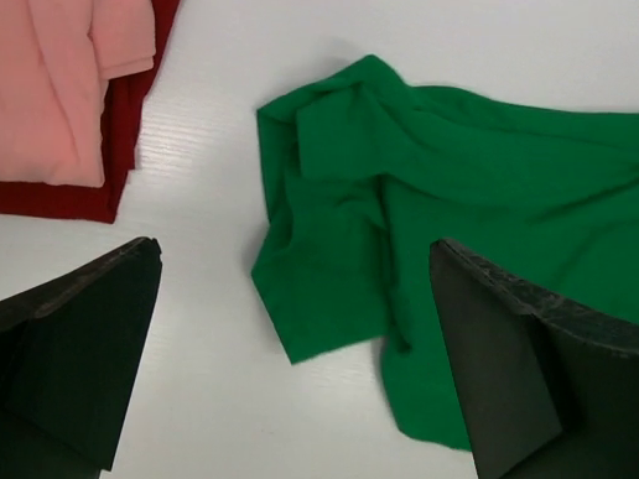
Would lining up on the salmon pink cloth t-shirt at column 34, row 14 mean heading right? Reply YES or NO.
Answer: NO
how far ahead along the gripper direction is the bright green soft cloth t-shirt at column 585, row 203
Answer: around 16.8 cm
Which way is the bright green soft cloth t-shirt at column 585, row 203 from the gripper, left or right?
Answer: right
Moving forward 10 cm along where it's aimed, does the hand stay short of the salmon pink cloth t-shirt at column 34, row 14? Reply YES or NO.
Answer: YES
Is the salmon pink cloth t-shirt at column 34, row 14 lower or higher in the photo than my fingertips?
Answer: higher
